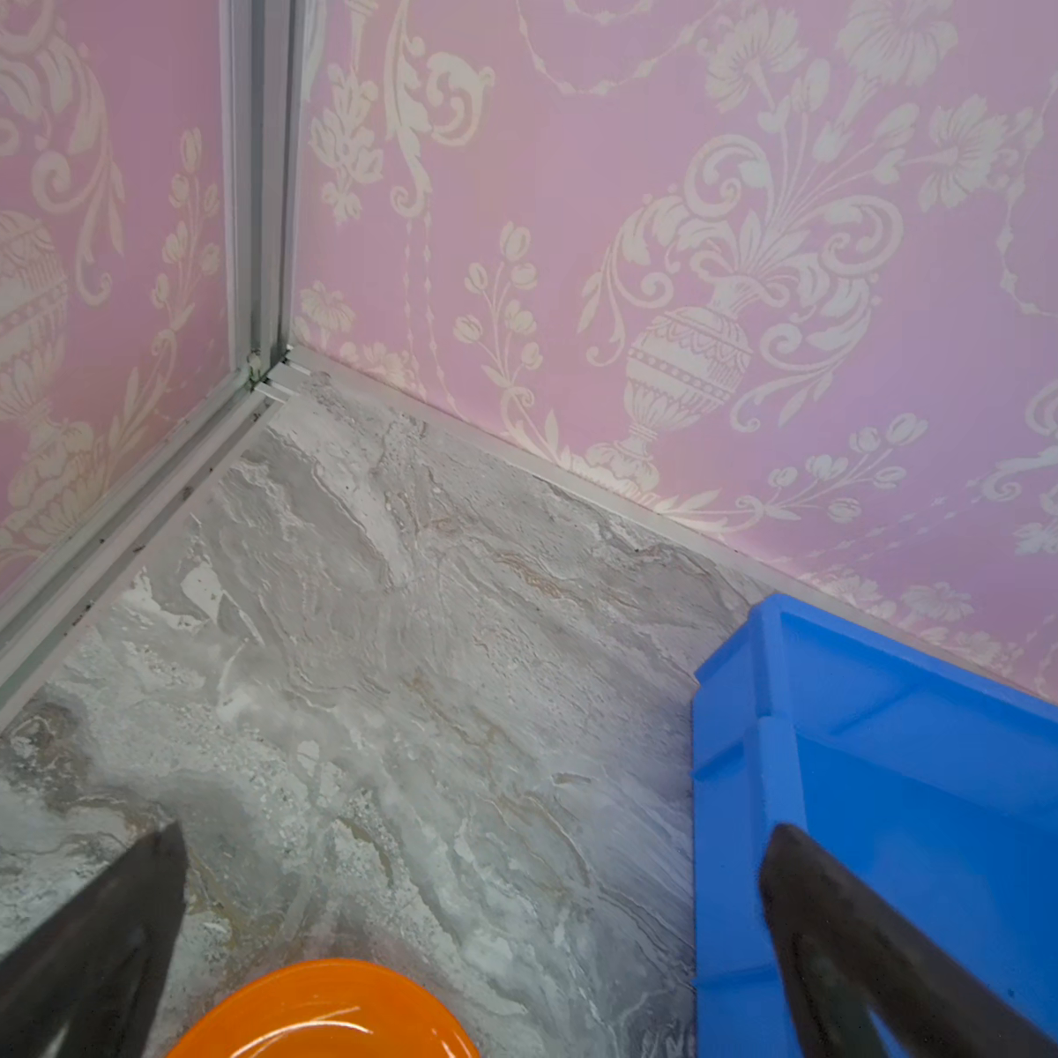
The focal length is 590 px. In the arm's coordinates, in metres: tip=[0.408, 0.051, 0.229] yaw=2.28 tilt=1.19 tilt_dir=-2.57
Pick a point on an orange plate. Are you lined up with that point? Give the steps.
Orange plate: pixel (334, 1008)
Where the gripper would land, going straight down: (314, 974)
Offset right in the picture ≈ 0.010 m
Offset up in the picture ≈ -0.010 m
Picture right, in the arm's axes = (cos(yaw), sin(yaw)) = (cos(2.28), sin(2.28)) = (-0.651, 0.759)
Picture up, in the arm's axes = (-sin(yaw), cos(yaw)) = (-0.759, -0.651)
Move = offset right × picture right + offset up × picture up = 0.010 × (-0.651, 0.759) + (-0.010) × (-0.759, -0.651) = (0.001, 0.014) m
Target = tip + move = (0.408, 0.051) + (0.001, 0.014) = (0.409, 0.065) m
Length of the move = √(0.001² + 0.014²) = 0.014 m
Lined up (within 0.02 m)? 0.014 < 0.02, so yes
